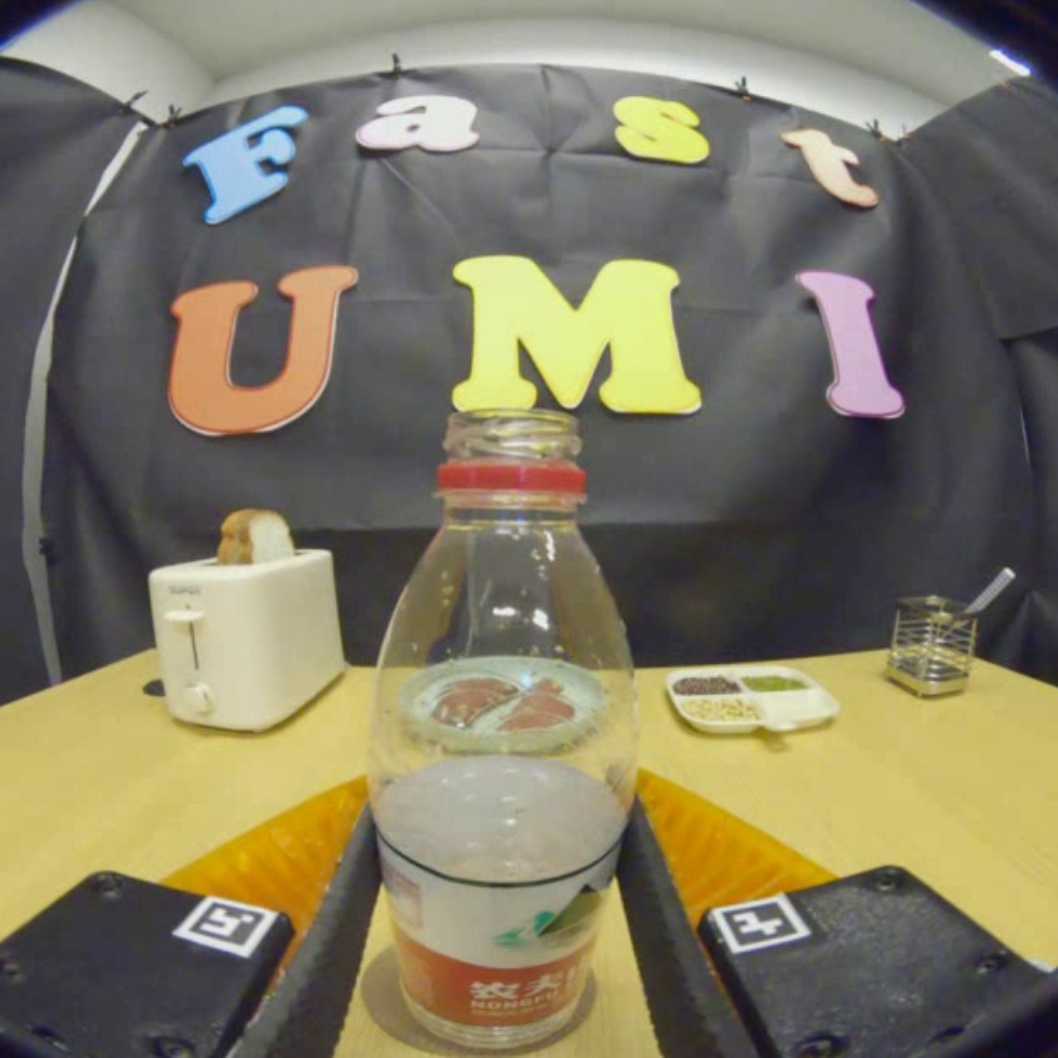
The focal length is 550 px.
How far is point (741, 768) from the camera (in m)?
0.34
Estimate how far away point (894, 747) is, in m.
0.33
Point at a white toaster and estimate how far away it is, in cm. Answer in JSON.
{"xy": [250, 646], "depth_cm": 41.6}
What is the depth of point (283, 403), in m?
0.69
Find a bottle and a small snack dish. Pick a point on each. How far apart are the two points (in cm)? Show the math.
Bottle: at (506, 702), depth ≈ 9.4 cm
Small snack dish: at (730, 697), depth ≈ 46.3 cm
Difference in the image plane ≈ 23.9 cm
Depth difference = 46.3 − 9.4 = 36.9 cm
Total distance = √(difference in the image plane² + depth difference²) = √(23.9² + 36.9²) = 44.0 cm
